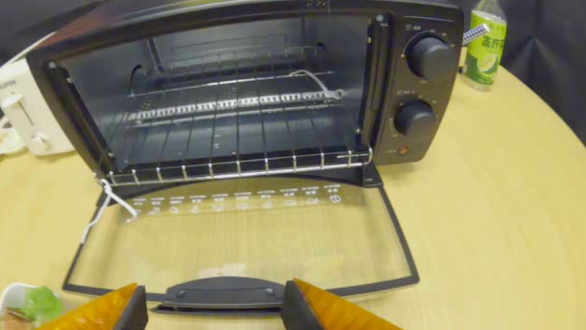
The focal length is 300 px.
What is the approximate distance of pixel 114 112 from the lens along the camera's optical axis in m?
0.254

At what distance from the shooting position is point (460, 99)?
41.3 centimetres

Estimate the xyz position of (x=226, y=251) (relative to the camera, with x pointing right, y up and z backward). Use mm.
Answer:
(-52, -81, -234)

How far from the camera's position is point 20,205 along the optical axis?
257 mm

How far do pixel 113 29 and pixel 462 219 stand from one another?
1.132ft

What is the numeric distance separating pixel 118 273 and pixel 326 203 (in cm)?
19.8

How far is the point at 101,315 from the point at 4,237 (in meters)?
0.278

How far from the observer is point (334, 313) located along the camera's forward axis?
4.36 inches

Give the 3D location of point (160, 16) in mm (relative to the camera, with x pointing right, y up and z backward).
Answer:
(-78, 111, -157)

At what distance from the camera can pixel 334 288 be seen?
0.688 feet

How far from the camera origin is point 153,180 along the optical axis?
9.69 inches

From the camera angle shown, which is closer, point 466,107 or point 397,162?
point 397,162

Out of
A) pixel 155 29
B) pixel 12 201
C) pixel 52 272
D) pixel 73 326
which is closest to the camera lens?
pixel 73 326

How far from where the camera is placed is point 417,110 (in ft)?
0.754

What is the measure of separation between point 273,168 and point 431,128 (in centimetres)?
14.7

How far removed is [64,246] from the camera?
8.69 inches

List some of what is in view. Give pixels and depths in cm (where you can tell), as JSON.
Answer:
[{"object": "wire rack", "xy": [232, 140]}, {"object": "green bottle", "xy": [485, 42]}, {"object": "white toaster", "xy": [25, 107], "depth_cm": 25.3}, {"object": "door handle", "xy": [218, 294], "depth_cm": 19.0}, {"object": "food", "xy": [28, 310]}, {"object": "wooden table", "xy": [500, 220]}]

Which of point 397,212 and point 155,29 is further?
point 397,212
